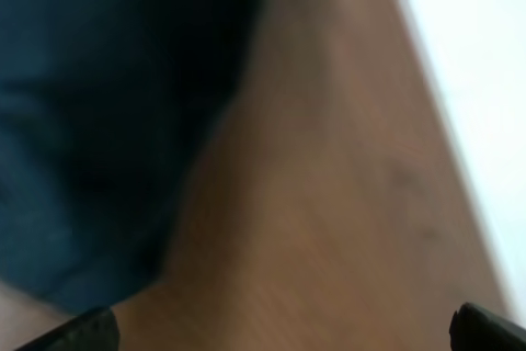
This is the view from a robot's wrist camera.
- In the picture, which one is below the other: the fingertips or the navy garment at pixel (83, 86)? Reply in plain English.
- In the picture, the fingertips are below the navy garment at pixel (83, 86).
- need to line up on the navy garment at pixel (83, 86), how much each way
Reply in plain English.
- In the plane normal to the approach direction, the tool must move to align with the navy garment by 8.4 cm to the left and 4.9 cm up.
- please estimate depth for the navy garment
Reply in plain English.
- The distance from the camera to the navy garment is 14.9 cm.
